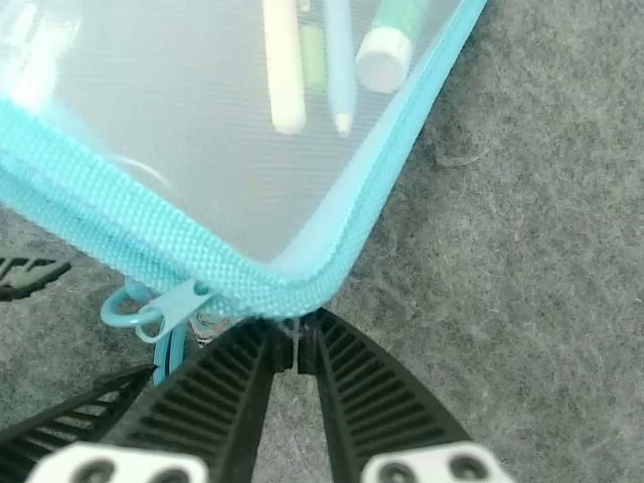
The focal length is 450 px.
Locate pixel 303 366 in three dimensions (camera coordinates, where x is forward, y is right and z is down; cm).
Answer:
(11.8, -0.7, 3.2)

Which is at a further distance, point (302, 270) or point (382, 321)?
point (382, 321)

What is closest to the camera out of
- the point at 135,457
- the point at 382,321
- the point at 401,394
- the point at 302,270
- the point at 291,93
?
the point at 135,457

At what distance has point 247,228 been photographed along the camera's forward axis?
17.8 centimetres

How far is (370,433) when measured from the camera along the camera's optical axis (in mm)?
84

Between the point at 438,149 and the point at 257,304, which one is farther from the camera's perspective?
the point at 438,149

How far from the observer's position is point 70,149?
89 millimetres

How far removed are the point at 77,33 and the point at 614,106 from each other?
24.9 centimetres

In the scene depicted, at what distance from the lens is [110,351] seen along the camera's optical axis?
201mm

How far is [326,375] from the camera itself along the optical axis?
0.101 meters

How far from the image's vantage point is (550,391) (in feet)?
0.727

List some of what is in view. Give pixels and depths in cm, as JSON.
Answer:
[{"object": "green-and-white marker", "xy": [387, 45], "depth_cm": 19.3}, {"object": "blue pen", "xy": [337, 60], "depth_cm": 19.3}, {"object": "yellow pen", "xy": [284, 70], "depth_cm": 19.1}, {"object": "zipper slider", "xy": [172, 305], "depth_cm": 10.0}]

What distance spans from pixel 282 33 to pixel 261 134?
4.5 centimetres

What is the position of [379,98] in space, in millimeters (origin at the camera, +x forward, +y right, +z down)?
(191, 20, -60)

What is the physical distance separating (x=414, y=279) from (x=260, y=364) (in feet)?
0.412

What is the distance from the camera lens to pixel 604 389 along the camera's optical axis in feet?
0.737

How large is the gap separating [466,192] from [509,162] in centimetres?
2.7

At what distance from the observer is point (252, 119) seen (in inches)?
7.35
